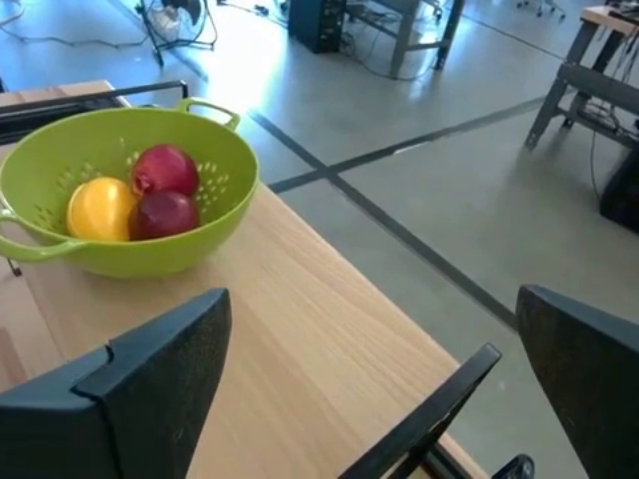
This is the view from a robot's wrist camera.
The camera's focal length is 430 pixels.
For this image, determine the depth of the spot at (463, 205). No need to be exact. -> 220 cm
Need depth of the spot at (55, 266) from the camera. No need to be exact. -> 30 cm
For this image, determine the depth of the spot at (292, 375). No need to be exact. -> 26 cm
Could you figure out which of the spot at (23, 101) and the spot at (290, 431) is farther away? -> the spot at (23, 101)
What's the range from the camera to the spot at (434, 201)? No need to be exact. -> 219 cm
how much deeper in the frame is the spot at (49, 185) than the green bowl at (160, 257)
No need to be exact. -> 5 cm
